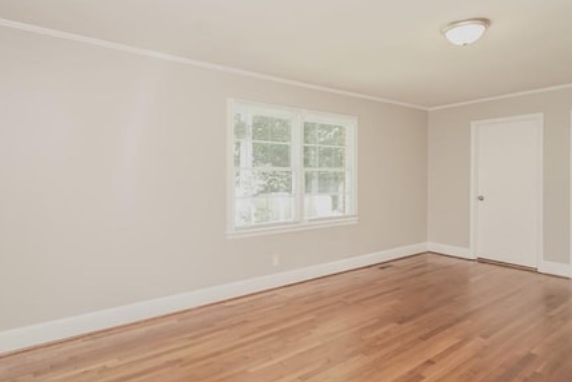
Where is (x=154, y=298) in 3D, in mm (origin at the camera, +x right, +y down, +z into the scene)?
(-1266, 1013, 3630)

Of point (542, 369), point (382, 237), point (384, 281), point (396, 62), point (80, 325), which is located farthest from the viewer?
point (382, 237)

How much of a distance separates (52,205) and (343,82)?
346cm

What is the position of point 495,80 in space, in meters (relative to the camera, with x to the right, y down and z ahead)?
(2.67, -1.42, 4.60)

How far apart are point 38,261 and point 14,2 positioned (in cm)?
196

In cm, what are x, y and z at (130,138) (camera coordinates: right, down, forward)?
(-145, -50, 341)

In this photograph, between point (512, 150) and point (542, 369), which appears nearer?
point (542, 369)

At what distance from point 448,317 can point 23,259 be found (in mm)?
3768

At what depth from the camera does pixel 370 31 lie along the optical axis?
9.77 feet

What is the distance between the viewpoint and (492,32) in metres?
2.99

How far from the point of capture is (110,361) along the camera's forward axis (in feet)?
9.29

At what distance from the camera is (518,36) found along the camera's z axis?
3077 millimetres

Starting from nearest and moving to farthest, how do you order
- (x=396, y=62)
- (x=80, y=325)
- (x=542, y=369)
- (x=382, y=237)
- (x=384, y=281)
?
(x=542, y=369), (x=80, y=325), (x=396, y=62), (x=384, y=281), (x=382, y=237)

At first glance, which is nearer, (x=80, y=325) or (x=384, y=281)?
(x=80, y=325)

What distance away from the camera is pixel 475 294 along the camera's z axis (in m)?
4.31

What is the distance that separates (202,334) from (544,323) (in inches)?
122

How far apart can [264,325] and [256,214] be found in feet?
4.42

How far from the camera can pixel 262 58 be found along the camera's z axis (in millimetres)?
3684

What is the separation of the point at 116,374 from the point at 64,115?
2.07m

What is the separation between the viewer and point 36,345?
9.98 ft

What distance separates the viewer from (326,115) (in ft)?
16.4

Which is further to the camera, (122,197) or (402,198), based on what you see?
(402,198)

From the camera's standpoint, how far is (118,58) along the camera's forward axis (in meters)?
3.31
